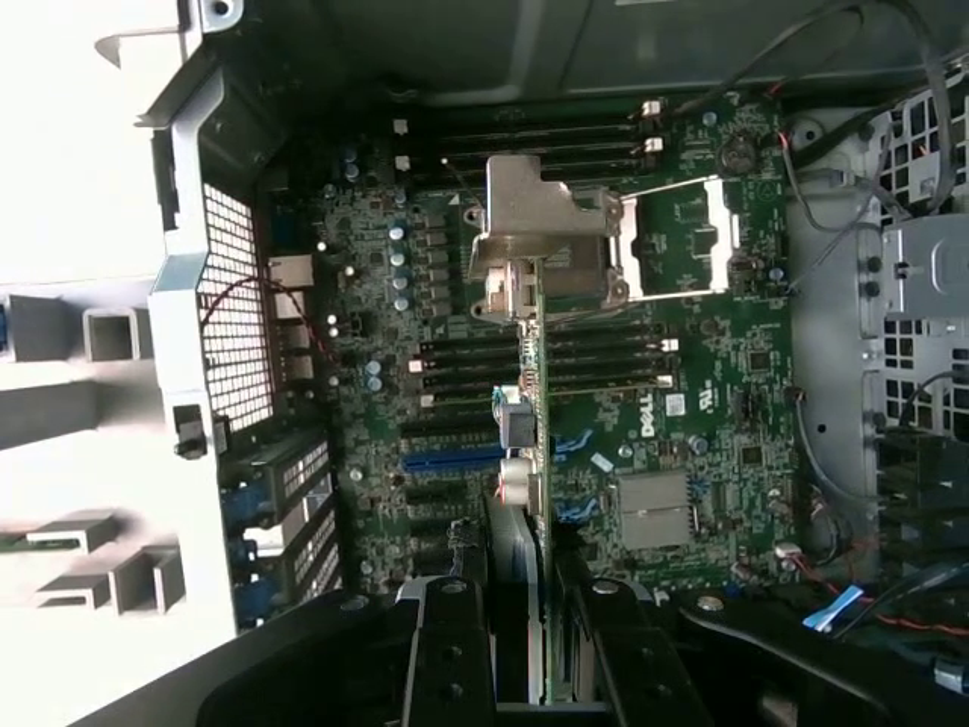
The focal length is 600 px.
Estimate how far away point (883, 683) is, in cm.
7.7
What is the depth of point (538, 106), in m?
0.348
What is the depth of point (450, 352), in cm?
35.7
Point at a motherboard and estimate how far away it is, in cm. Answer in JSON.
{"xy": [671, 417], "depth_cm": 36.5}
